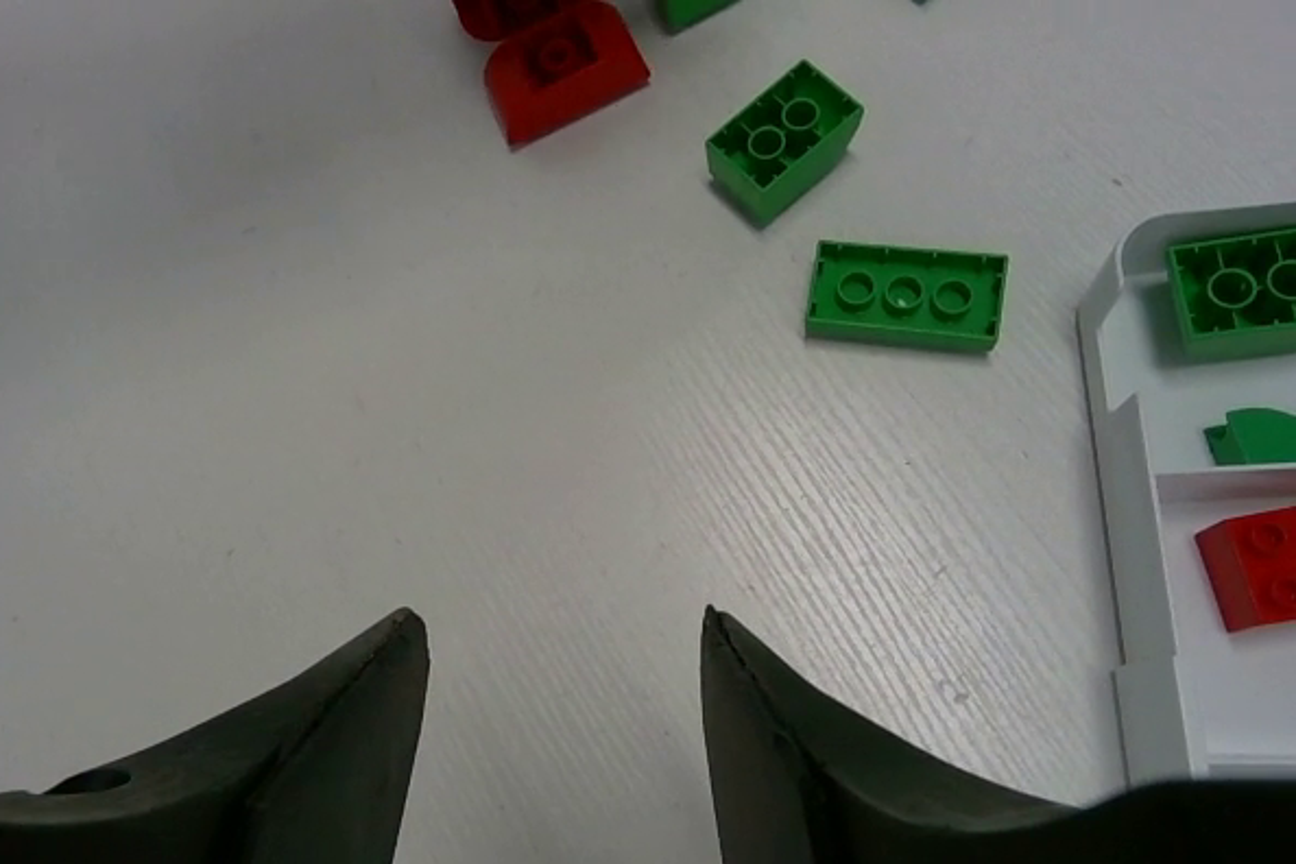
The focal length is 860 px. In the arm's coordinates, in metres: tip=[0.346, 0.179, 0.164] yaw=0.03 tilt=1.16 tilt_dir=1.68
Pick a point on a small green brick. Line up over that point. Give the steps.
Small green brick: at (1236, 282)
Spot straight below the gripper: (662, 700)
Gap right in the picture ≈ 0.184 m
Gap up in the picture ≈ 0.125 m
Picture right, in the arm's axes = (cos(yaw), sin(yaw)) = (cos(0.03), sin(0.03)) = (1.000, 0.030)
Picture up, in the arm's axes = (-sin(yaw), cos(yaw)) = (-0.030, 1.000)
Move = gap right × picture right + gap up × picture up = 0.184 × (1.000, 0.030) + 0.125 × (-0.030, 1.000) = (0.180, 0.131) m
New position = tip + move = (0.346, 0.179) + (0.180, 0.131) = (0.526, 0.310) m
Distance to move = √(0.180² + 0.131²) = 0.223 m
Lined up to begin with (within 0.02 m)? 0.223 ≥ 0.02, so no
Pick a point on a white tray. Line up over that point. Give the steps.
White tray: at (1161, 496)
Spot straight below the gripper: (662, 700)
Gap right in the picture ≈ 0.157 m
Gap up in the picture ≈ 0.058 m
Picture right, in the arm's axes = (cos(yaw), sin(yaw)) = (cos(0.03), sin(0.03)) = (1.000, 0.030)
Picture up, in the arm's axes = (-sin(yaw), cos(yaw)) = (-0.030, 1.000)
Move = gap right × picture right + gap up × picture up = 0.157 × (1.000, 0.030) + 0.058 × (-0.030, 1.000) = (0.155, 0.063) m
New position = tip + move = (0.346, 0.179) + (0.155, 0.063) = (0.501, 0.242) m
Distance to move = √(0.155² + 0.063²) = 0.167 m
Lined up to begin with (within 0.02 m)? 0.167 ≥ 0.02, so no
